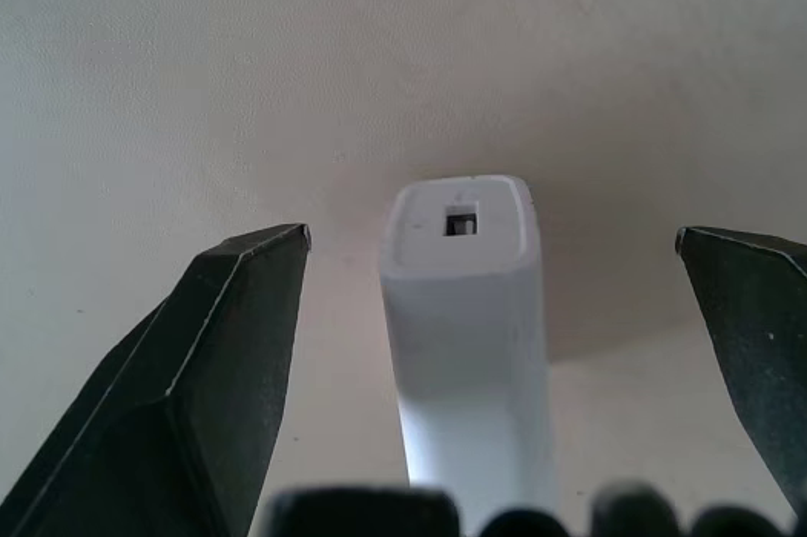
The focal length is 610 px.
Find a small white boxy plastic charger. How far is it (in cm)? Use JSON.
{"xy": [459, 260], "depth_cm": 8.4}
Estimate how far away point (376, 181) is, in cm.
11.6
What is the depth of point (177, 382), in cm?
6.0
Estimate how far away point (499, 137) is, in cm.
11.1
